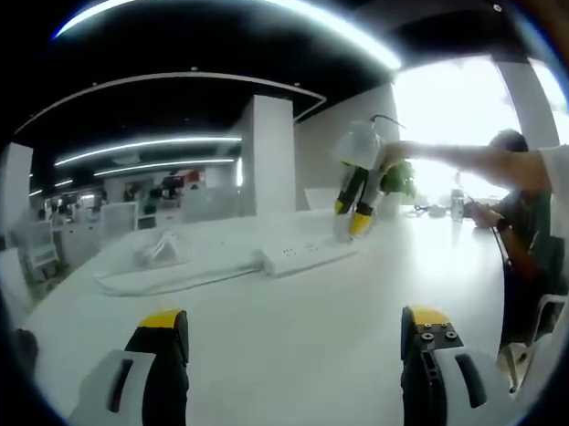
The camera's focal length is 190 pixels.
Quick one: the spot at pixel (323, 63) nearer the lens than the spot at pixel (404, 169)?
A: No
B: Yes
A

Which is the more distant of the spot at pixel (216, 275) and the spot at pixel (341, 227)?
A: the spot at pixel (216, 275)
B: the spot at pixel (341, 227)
B

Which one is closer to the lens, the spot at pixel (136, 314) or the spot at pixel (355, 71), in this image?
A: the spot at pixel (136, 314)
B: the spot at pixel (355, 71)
A

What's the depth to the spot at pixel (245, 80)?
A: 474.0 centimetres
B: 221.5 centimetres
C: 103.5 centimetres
B

